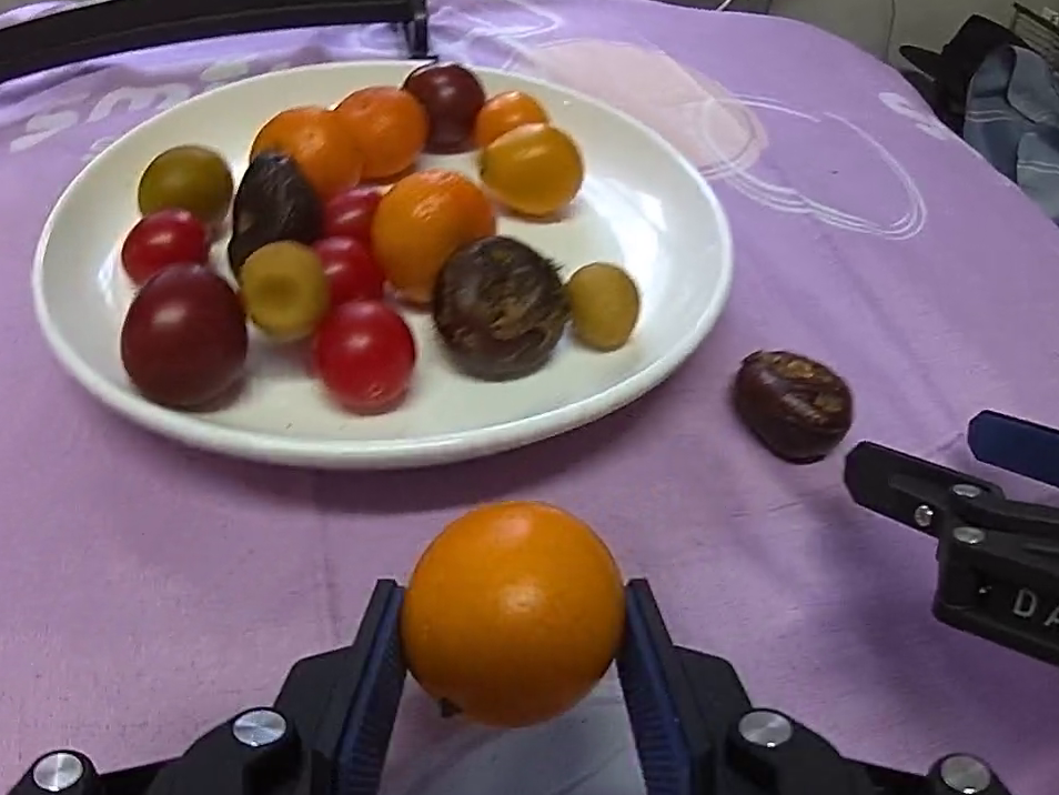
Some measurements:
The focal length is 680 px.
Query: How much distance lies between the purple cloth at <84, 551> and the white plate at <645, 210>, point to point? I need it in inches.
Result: 9.6 in.
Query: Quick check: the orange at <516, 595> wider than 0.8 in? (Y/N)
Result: Y.
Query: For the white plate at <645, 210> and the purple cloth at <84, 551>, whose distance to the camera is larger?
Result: The white plate.
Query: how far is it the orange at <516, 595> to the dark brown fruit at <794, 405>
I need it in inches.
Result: 5.6 in.
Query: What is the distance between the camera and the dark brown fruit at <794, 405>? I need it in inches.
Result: 8.1 in.
